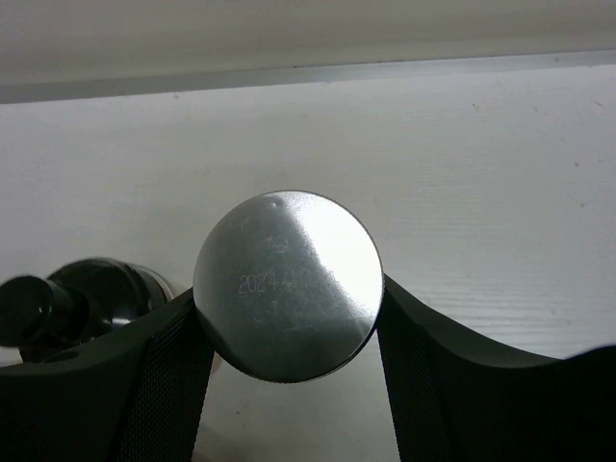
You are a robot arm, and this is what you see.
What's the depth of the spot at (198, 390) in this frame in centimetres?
11.8 cm.
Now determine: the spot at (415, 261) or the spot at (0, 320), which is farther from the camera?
The spot at (415, 261).
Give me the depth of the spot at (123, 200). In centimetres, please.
29.9 cm.
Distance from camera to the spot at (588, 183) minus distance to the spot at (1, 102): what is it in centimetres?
-8.8 cm.
